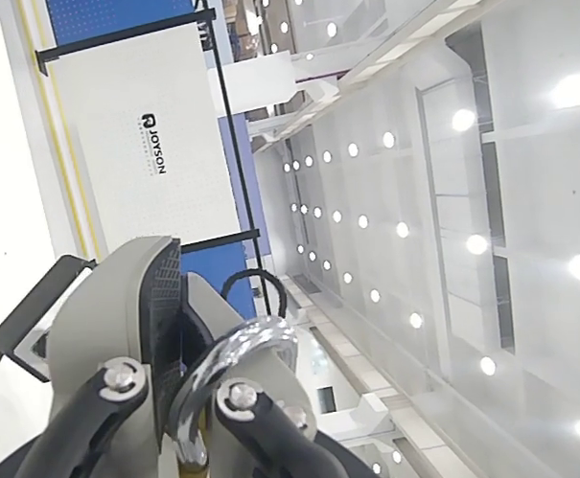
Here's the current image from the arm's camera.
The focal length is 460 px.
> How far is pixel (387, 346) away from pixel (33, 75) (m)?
Somewhere around 6.006 m.
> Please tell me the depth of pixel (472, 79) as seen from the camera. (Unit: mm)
Estimated at 5542 mm.
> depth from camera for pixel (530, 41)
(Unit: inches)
Depth: 191.4 in.
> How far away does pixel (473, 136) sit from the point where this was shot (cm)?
The depth is 562.6 cm.
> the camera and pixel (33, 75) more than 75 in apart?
yes
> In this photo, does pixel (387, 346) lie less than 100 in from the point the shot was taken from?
no
